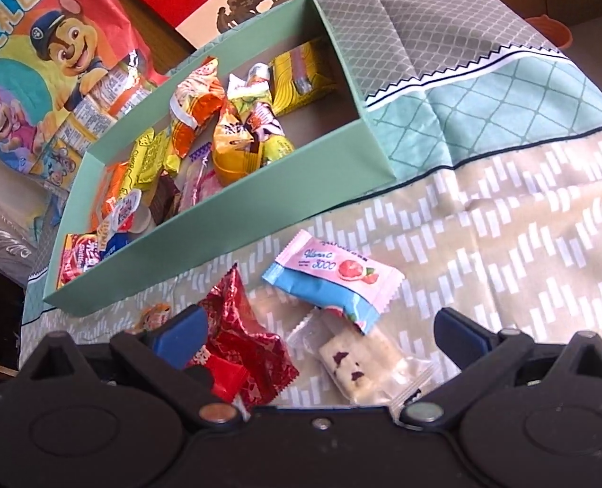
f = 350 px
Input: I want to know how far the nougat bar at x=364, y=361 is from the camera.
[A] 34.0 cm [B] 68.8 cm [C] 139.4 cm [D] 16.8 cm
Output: D
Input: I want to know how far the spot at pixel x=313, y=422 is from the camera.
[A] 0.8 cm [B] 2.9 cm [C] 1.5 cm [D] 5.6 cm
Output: D
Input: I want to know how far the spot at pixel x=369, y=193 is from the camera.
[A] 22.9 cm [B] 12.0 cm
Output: A
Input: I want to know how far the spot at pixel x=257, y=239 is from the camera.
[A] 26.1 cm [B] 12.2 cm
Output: A
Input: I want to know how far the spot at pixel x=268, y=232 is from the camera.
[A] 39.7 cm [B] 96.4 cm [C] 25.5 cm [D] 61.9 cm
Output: C
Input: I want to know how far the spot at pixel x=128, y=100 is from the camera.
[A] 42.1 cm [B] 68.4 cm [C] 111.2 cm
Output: A
